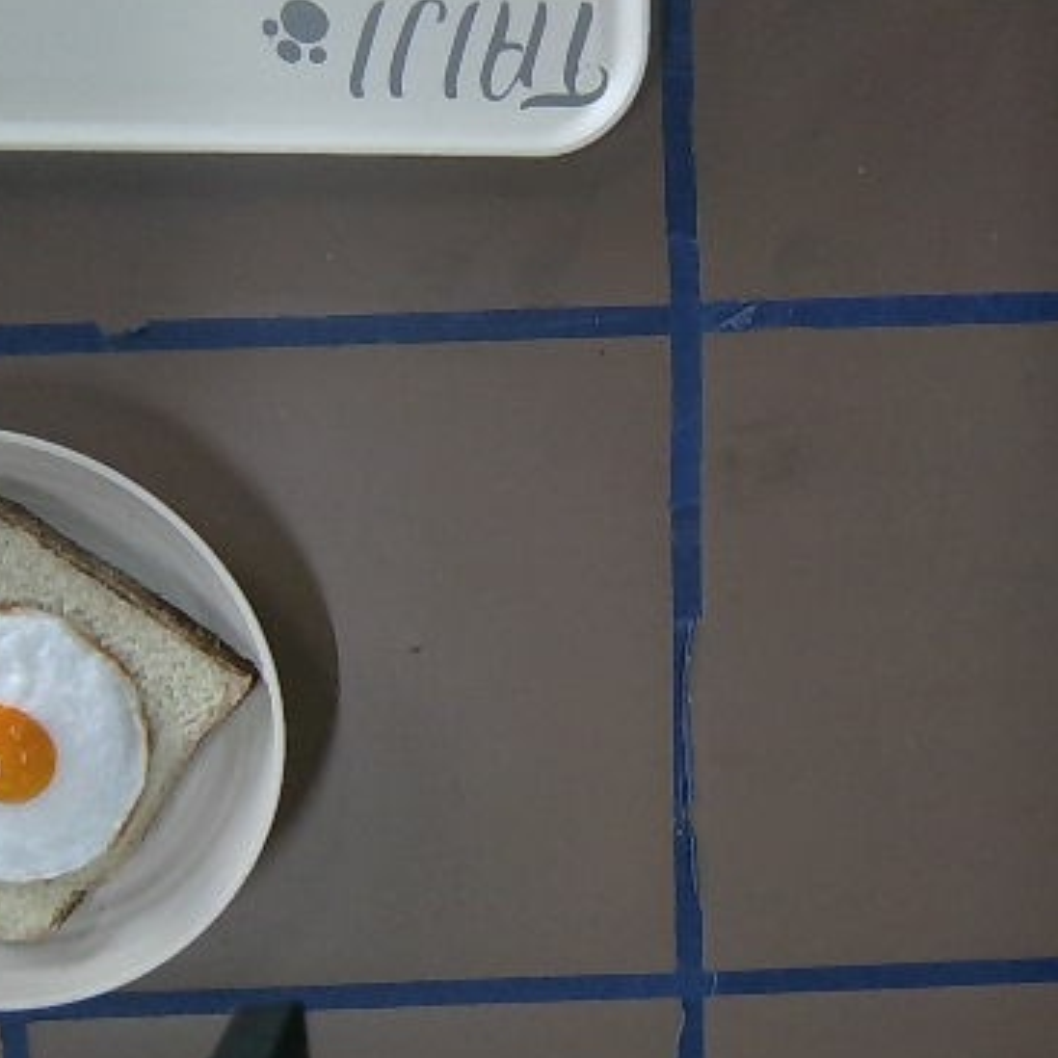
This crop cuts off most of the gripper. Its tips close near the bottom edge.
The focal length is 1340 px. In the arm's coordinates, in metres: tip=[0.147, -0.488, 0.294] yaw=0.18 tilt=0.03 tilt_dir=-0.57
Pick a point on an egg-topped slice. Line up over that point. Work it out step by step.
Egg-topped slice: pixel (4, 735)
Spot straight below the gripper: (629, 597)
Error right in the picture ≈ -0.200 m
Error up in the picture ≈ -0.034 m
Picture right, in the arm's axes = (cos(yaw), sin(yaw)) = (cos(0.18), sin(0.18)) = (0.984, 0.179)
Picture up, in the arm's axes = (-sin(yaw), cos(yaw)) = (-0.179, 0.984)
Move = error right * picture right + error up * picture up = -0.200 * (0.984, 0.179) + (-0.034) * (-0.179, 0.984) = (-0.191, -0.069) m
Goal = tip + move = (0.147, -0.488) + (-0.191, -0.069) = (-0.044, -0.557) m
Length of the move = sqrt((-0.191)^2 + (-0.069)^2) = 0.203 m
Already lined up (within 0.02 m)? 0.203 >= 0.02, so no
